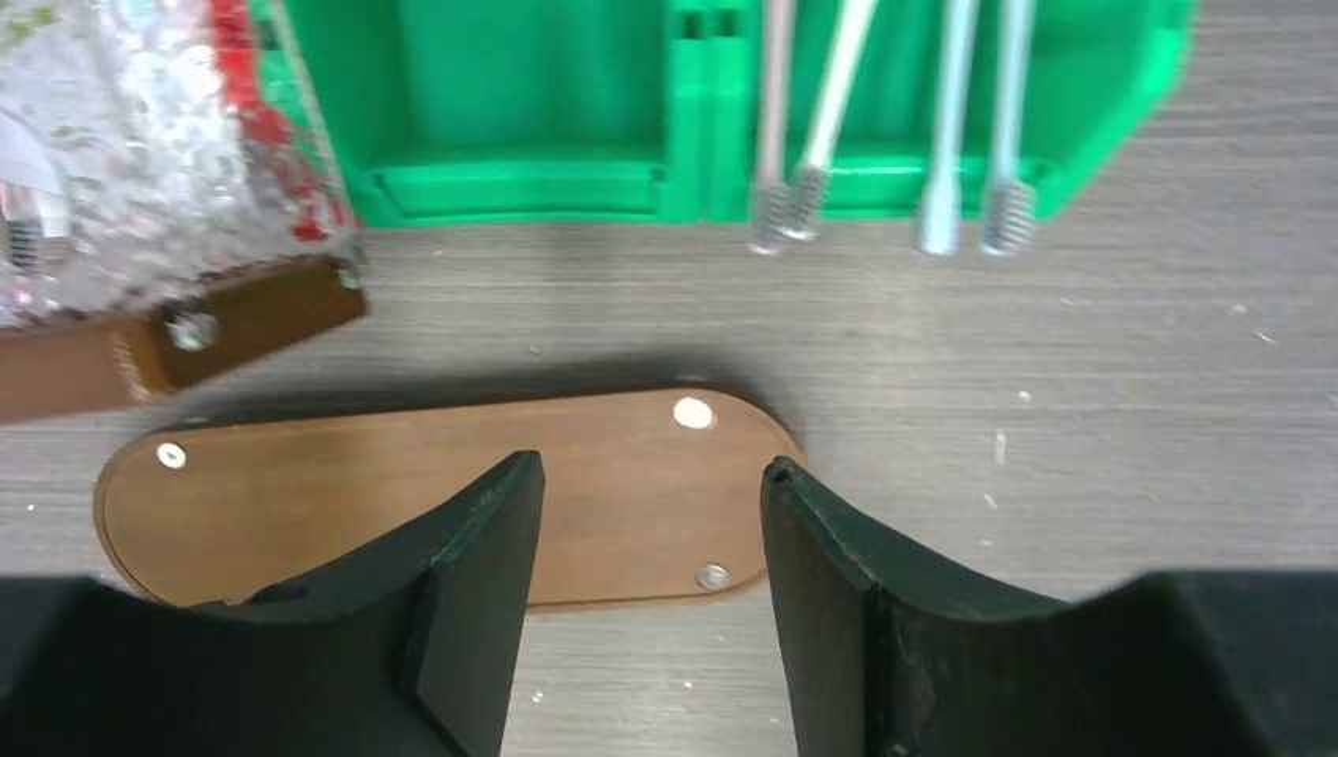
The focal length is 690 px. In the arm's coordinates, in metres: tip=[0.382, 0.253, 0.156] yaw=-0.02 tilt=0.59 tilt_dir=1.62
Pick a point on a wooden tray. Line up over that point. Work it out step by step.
Wooden tray: pixel (281, 492)
Where the gripper would land: (668, 334)
Error right in the image: about -0.162 m
Error up in the image: about -0.064 m
Image right, in the arm's axes = (cos(yaw), sin(yaw)) = (cos(-0.02), sin(-0.02)) = (1.000, -0.020)
Image up, in the arm's axes = (-sin(yaw), cos(yaw)) = (0.020, 1.000)
Move = error right * image right + error up * image up = -0.162 * (1.000, -0.020) + (-0.064) * (0.020, 1.000) = (-0.163, -0.061) m
Target = tip + move = (0.382, 0.253) + (-0.163, -0.061) = (0.219, 0.192) m
Length of the move = sqrt((-0.163)^2 + (-0.061)^2) = 0.174 m
Lined up before moving (within 0.02 m)? 0.174 >= 0.02, so no
